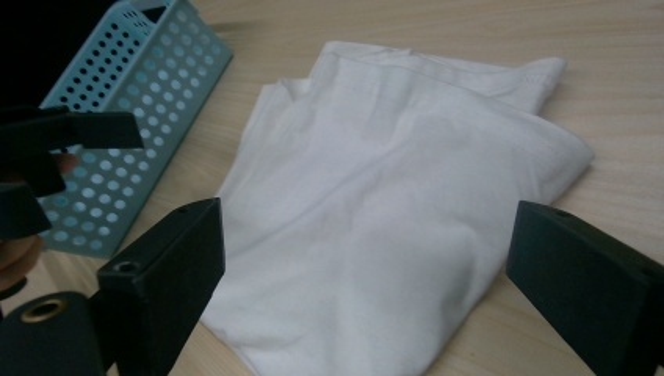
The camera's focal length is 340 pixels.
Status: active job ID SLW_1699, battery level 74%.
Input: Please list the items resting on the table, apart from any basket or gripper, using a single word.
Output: Cloth
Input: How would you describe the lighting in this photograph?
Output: The lighting is rather dim, with the upper left corner falling into darkness.
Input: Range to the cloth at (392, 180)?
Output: 19.0 centimeters
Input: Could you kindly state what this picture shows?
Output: The picture shows a folded white cloth on a light wooden surface, with a perforated light blue basket to the left and dark gripper parts in the foreground.
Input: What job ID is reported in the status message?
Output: The job ID is SLW_1699.
